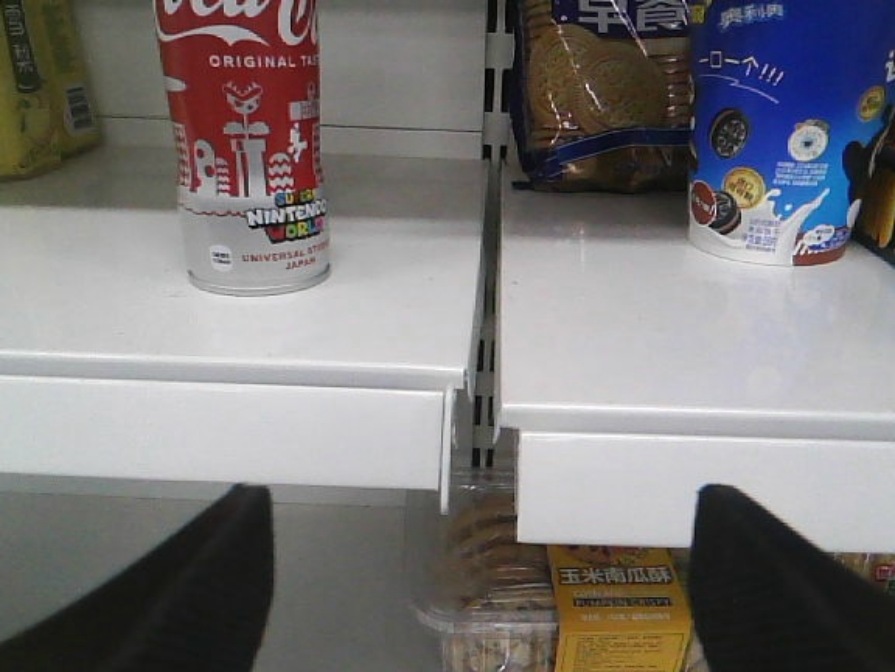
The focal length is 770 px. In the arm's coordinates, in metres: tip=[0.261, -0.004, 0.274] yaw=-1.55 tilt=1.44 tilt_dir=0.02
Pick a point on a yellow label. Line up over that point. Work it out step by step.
Yellow label: pixel (625, 615)
Going straight down, the gripper lands at: (479, 633)
Gap right in the image ~ 0.088 m
Gap up in the image ~ 0.207 m
Image right, in the arm's axes = (cos(yaw), sin(yaw)) = (cos(-1.55), sin(-1.55)) = (0.021, -1.000)
Image up, in the arm's axes = (-sin(yaw), cos(yaw)) = (1.000, 0.021)
Move = gap right * image right + gap up * image up = 0.088 * (0.021, -1.000) + 0.207 * (1.000, 0.021) = (0.209, -0.084) m
Target = tip + move = (0.261, -0.004) + (0.209, -0.084) = (0.470, -0.088) m
Length of the move = sqrt(0.209**2 + (-0.084)**2) = 0.225 m
Lined up already (within 0.02 m)? 0.225 >= 0.02, so no
